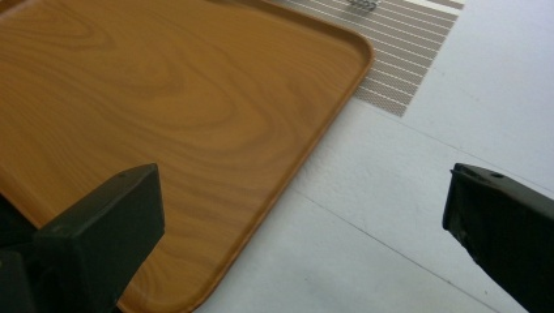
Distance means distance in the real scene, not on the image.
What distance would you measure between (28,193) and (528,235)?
0.26 m

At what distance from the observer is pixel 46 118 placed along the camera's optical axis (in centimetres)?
23.0

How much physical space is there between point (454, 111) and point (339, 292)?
166mm

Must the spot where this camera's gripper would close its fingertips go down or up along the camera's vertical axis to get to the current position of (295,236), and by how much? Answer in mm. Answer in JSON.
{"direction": "down", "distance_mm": 44}

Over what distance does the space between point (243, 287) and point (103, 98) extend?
0.631 ft

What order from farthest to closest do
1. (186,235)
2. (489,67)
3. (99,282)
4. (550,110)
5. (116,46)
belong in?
1. (116,46)
2. (489,67)
3. (550,110)
4. (186,235)
5. (99,282)

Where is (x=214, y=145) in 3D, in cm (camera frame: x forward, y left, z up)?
(21.0, 4.5, 0.8)

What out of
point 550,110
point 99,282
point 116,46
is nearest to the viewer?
point 99,282

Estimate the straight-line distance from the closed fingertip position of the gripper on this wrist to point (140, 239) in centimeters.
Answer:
6.0

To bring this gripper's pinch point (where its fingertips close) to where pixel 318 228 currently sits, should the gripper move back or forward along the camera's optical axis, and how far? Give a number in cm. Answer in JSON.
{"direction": "forward", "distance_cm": 6.7}

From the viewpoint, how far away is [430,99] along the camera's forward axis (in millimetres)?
230

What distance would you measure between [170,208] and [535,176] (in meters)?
0.25

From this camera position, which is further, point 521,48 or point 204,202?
point 521,48

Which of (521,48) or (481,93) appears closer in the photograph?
(481,93)

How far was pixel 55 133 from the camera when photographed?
0.22 meters

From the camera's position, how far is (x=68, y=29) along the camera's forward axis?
0.944 feet

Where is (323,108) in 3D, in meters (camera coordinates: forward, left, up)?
(0.223, -0.037, 0.037)

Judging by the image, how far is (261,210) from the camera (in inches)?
7.24

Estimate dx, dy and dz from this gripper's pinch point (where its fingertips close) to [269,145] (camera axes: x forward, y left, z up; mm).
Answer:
(96, 14, 14)

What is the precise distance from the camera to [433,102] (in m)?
0.23

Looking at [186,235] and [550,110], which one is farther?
[550,110]

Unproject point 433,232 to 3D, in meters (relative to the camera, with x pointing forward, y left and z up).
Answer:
(0.177, -0.098, -0.048)

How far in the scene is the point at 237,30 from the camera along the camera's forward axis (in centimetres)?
27.5

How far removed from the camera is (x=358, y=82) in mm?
224

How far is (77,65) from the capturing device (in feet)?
0.85

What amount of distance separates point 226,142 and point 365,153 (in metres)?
0.10

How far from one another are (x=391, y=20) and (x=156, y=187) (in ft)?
0.94
